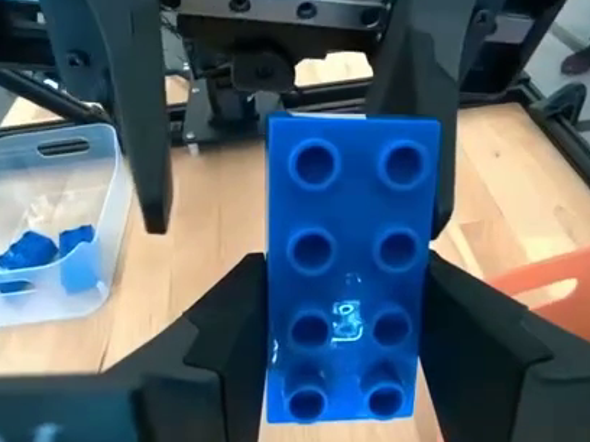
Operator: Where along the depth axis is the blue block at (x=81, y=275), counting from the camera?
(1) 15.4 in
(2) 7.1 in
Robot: (1)
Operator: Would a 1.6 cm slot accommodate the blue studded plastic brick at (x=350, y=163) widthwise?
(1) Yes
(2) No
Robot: (2)
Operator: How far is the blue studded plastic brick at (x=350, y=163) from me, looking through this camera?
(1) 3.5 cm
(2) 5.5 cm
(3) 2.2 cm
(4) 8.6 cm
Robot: (4)
